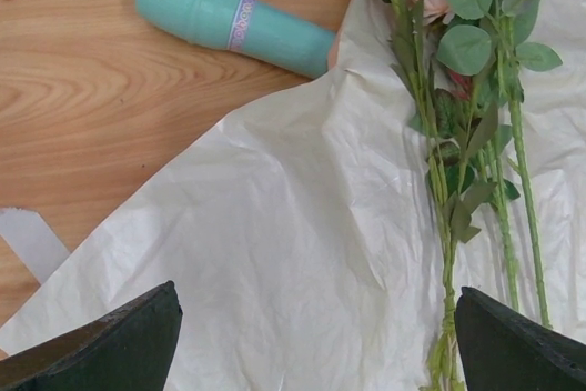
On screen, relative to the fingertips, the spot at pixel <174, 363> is lower.
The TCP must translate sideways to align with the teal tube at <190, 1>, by 8.0 centimeters to the left.
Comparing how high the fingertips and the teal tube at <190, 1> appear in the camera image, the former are lower.
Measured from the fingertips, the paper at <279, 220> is 13.8 centimeters away.
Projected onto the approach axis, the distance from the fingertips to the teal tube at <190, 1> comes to 21.5 centimeters.
